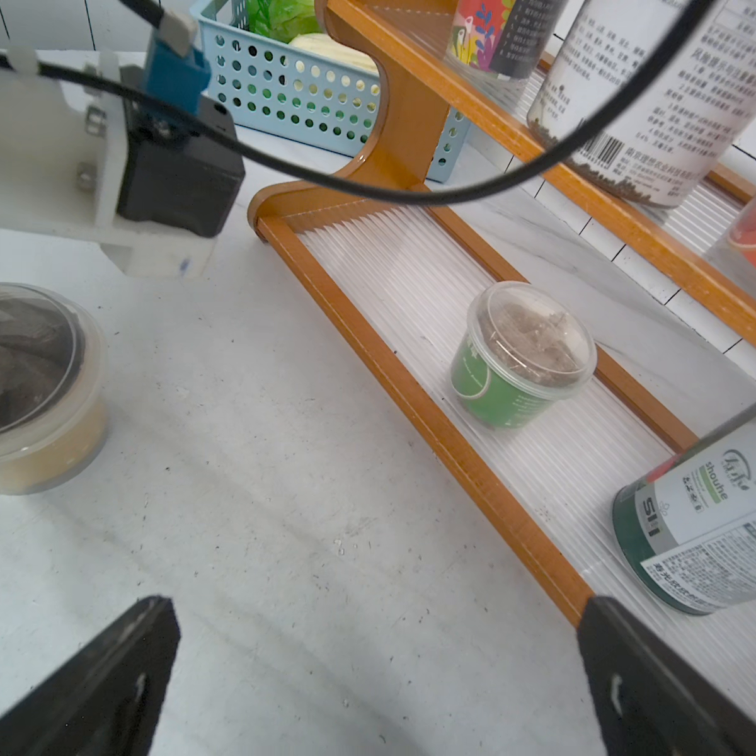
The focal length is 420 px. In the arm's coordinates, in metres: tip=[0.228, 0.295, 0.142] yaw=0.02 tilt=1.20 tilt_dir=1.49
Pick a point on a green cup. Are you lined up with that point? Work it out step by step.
Green cup: pixel (527, 353)
Where the gripper would land if lowered straight down: (307, 696)
Gap right in the picture ≈ 0.095 m
Gap up in the picture ≈ 0.143 m
Picture right, in the arm's axes = (cos(yaw), sin(yaw)) = (cos(0.02), sin(0.02)) = (1.000, 0.020)
Picture up, in the arm's axes = (-sin(yaw), cos(yaw)) = (-0.020, 1.000)
Move = gap right * picture right + gap up * picture up = 0.095 * (1.000, 0.020) + 0.143 * (-0.020, 1.000) = (0.092, 0.145) m
Target = tip + move = (0.228, 0.295) + (0.092, 0.145) = (0.320, 0.440) m
Length of the move = sqrt(0.092^2 + 0.145^2) = 0.172 m
Lined up (within 0.02 m)? 0.172 >= 0.02, so no
